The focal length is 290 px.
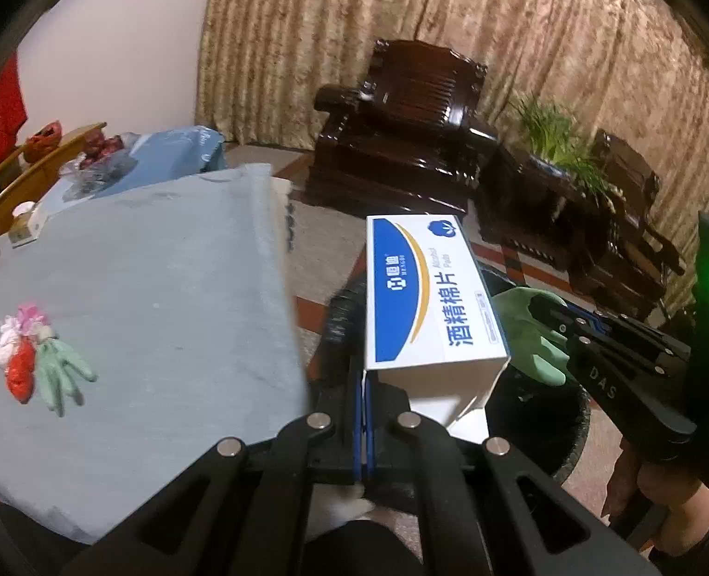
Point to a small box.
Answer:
(25, 223)

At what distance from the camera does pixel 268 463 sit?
2.35 inches

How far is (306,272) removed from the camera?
109.4 cm

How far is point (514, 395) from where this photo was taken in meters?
0.356

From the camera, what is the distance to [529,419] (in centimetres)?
31.5

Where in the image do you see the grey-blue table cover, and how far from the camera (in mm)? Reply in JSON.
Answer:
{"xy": [165, 293], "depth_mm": 299}

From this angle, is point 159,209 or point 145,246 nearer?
point 145,246

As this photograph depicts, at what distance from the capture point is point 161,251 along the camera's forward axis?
347 millimetres

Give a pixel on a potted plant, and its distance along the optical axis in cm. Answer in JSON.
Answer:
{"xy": [549, 131], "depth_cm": 108.3}

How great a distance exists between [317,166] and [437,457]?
1.404 metres

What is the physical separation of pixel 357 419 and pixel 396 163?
1272 mm

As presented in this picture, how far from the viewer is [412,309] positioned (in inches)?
4.53

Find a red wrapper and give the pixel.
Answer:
(20,373)

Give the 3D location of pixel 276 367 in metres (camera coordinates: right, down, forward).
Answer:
(-0.073, 0.074, 0.253)

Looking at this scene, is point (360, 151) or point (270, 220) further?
point (360, 151)

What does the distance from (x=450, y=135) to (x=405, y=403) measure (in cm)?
177.4

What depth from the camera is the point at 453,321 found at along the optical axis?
10.8 cm

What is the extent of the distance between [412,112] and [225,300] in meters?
1.675

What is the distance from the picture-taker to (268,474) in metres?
0.056

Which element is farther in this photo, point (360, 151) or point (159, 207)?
point (360, 151)

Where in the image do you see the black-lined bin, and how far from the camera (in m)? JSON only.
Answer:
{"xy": [546, 437], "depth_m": 0.270}

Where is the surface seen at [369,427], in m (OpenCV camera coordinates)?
(0.004, 0.042, 0.079)
